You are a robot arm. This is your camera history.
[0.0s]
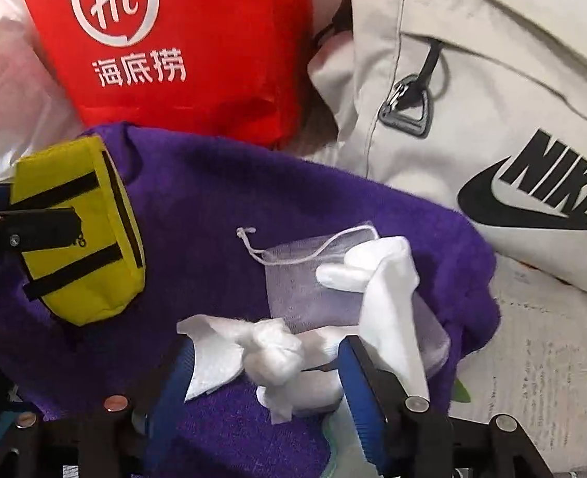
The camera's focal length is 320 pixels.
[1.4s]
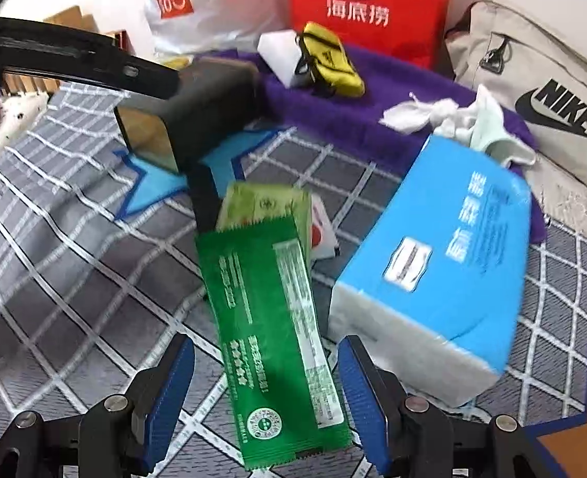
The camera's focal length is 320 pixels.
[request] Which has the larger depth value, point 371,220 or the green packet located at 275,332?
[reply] point 371,220
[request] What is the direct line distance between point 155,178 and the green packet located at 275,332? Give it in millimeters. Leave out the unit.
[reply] 185
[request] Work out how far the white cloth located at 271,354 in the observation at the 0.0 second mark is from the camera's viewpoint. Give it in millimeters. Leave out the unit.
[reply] 130
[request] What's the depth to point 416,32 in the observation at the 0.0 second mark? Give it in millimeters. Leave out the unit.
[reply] 157
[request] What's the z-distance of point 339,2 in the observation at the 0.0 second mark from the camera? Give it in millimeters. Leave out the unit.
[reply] 235
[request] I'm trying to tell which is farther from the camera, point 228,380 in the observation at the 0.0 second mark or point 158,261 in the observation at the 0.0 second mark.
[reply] point 158,261 in the observation at the 0.0 second mark
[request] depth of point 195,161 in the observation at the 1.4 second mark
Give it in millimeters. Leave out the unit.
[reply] 269
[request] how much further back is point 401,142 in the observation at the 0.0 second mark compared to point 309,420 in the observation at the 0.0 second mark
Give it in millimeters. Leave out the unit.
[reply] 40
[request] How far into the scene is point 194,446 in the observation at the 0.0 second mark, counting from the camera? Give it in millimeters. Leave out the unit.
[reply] 136
